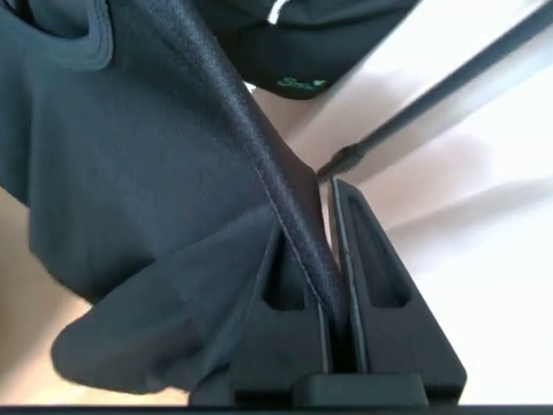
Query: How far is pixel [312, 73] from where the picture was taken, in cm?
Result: 72.4 cm
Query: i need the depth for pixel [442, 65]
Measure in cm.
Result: 61.4 cm
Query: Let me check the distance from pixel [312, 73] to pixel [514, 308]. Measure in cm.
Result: 55.4 cm
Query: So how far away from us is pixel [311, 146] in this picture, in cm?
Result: 89.9 cm
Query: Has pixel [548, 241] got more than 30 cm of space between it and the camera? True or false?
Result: true
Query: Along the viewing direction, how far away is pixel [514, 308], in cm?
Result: 59.2 cm
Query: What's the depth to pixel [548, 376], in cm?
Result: 56.0 cm
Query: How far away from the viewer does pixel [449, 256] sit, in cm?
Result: 65.5 cm
